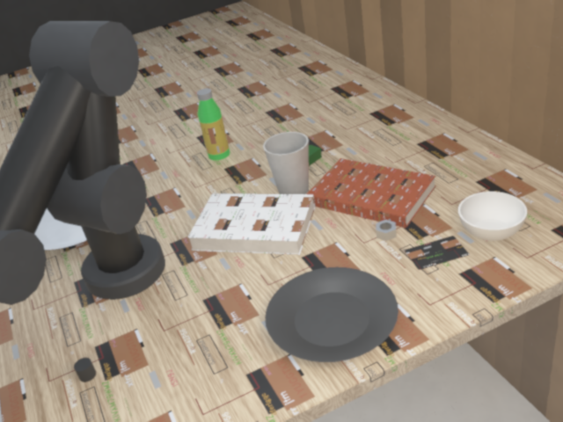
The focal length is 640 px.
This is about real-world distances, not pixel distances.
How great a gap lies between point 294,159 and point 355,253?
0.699 feet

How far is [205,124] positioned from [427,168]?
457 mm

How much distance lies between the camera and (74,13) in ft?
6.700

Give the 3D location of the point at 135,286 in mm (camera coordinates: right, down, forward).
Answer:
(-237, 122, 1030)

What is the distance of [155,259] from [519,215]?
1.943ft

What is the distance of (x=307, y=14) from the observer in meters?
1.833

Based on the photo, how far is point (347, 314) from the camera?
3.048ft

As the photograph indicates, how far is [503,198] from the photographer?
1046 mm

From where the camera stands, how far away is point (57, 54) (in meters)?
0.892

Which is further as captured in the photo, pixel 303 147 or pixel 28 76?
pixel 28 76

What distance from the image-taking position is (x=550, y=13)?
3.372 ft

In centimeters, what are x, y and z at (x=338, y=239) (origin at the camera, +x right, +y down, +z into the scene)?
(9.6, 4.8, 108.0)

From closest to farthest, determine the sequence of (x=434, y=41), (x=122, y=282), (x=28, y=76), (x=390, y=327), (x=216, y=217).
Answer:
(x=390, y=327)
(x=122, y=282)
(x=216, y=217)
(x=434, y=41)
(x=28, y=76)

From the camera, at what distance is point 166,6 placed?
85.12 inches

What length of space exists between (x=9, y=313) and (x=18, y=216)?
249 millimetres

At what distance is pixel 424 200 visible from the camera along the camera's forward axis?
1.131 meters

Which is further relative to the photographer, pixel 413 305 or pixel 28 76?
pixel 28 76
